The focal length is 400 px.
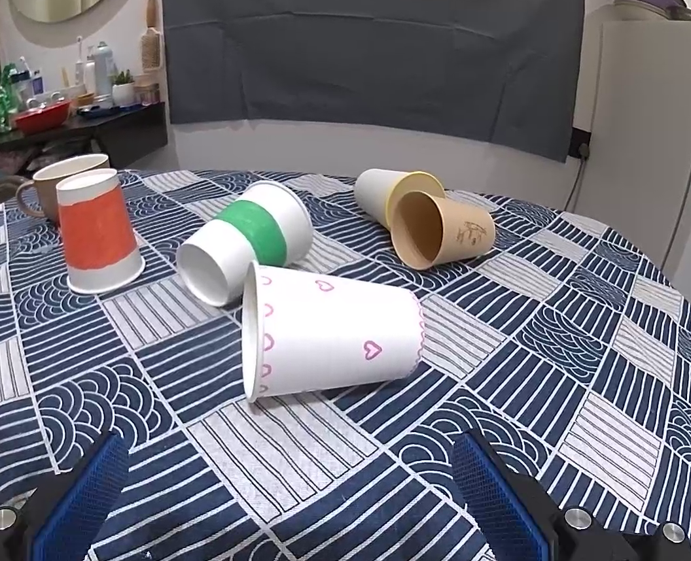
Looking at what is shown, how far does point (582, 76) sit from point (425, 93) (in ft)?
1.611

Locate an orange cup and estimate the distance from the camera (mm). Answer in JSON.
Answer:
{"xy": [99, 236], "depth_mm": 270}

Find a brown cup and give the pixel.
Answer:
(440, 229)

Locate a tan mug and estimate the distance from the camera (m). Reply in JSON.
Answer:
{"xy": [47, 197], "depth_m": 0.364}

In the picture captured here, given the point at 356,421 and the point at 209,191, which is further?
the point at 209,191

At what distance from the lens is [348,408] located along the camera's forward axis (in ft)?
0.708

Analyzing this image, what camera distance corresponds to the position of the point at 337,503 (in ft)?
0.536

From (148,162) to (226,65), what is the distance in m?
0.374

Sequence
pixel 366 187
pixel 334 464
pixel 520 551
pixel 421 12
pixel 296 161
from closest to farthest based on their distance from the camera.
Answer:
pixel 520 551
pixel 334 464
pixel 366 187
pixel 421 12
pixel 296 161

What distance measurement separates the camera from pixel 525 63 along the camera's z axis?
0.899m

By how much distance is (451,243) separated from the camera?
1.093ft

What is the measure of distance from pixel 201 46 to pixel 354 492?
1.137 metres

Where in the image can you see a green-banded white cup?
(247,252)

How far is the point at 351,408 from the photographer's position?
8.47 inches

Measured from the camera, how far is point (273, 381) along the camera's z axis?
0.182 meters

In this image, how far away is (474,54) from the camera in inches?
35.55

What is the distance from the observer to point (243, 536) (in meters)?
0.142

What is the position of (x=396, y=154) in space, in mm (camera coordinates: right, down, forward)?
(145, -344, 1065)

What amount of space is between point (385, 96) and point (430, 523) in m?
1.020

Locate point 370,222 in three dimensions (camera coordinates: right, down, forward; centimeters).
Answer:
(2.8, -6.4, 44.2)

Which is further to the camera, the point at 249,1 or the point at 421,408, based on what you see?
the point at 249,1
